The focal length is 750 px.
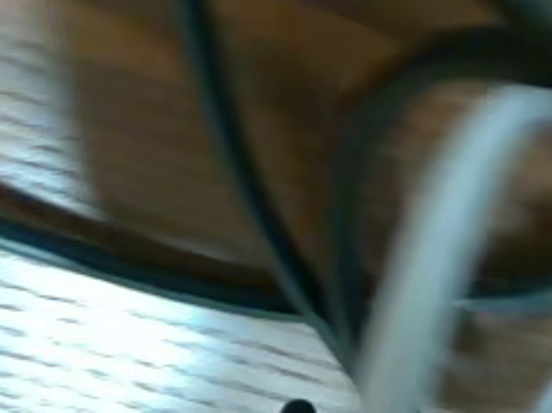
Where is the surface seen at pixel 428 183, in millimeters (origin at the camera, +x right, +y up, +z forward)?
(23, 3, 109)

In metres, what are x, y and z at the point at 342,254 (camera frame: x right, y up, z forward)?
(0.010, -0.007, 0.112)

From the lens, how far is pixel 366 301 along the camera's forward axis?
0.381 ft

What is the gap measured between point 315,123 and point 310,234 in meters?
0.017

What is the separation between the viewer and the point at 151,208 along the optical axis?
0.368 feet

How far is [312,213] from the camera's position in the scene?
111 millimetres

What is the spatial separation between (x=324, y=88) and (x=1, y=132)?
1.78 inches

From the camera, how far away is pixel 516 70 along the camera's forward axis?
9.8cm

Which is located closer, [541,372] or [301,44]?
[301,44]

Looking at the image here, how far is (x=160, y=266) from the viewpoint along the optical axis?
116mm

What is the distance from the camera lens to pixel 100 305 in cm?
11.8

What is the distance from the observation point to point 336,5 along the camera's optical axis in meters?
0.100

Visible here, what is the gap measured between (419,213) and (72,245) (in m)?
0.051

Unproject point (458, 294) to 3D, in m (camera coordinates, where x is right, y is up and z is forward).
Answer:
(0.029, -0.014, 0.117)

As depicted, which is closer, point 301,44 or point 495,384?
point 301,44

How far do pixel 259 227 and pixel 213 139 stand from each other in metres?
0.014

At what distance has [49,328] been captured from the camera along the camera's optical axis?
4.73 inches

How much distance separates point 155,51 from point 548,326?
75 millimetres

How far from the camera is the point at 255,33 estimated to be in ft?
0.333
